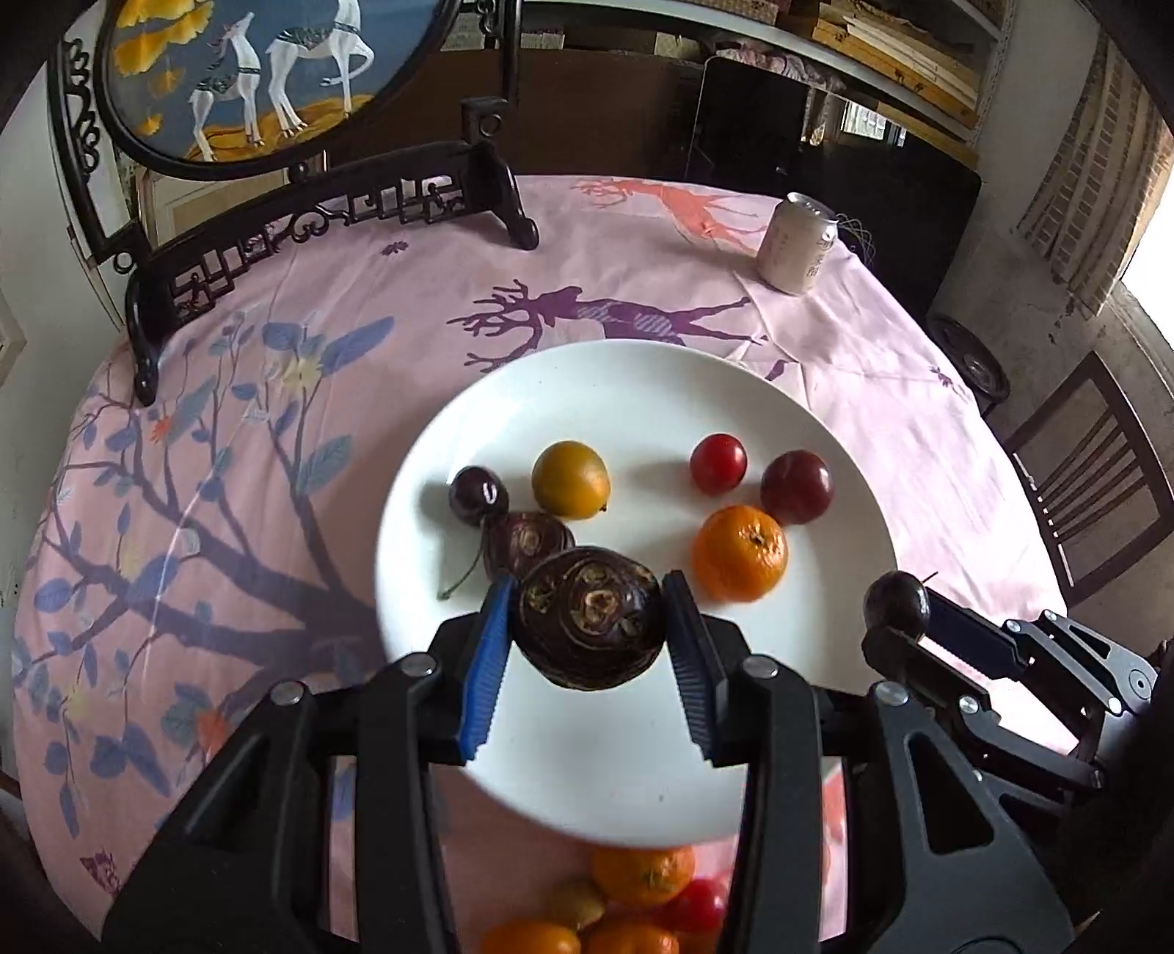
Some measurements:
- Shooting from very close at one fixed distance, which of the drink can near (800,233) or the red tomato near (719,459) would need more photos stitched together to cover all of it?
- the drink can
- At the same range, which of the red tomato near (719,459) or the drink can near (800,233) would return fewer points to a depth camera?
- the red tomato
- Starting at the camera, which would the arm touch after the shorter straight move, the dark brown wrinkled fruit near (588,614) or the drink can near (800,233)?
- the dark brown wrinkled fruit
- Taking error as where the robot ended minus where it should be, in image x increasing rightward: if it should be at the drink can near (800,233) but ended at the dark brown wrinkled fruit near (588,614), is the error negative or positive?
- negative
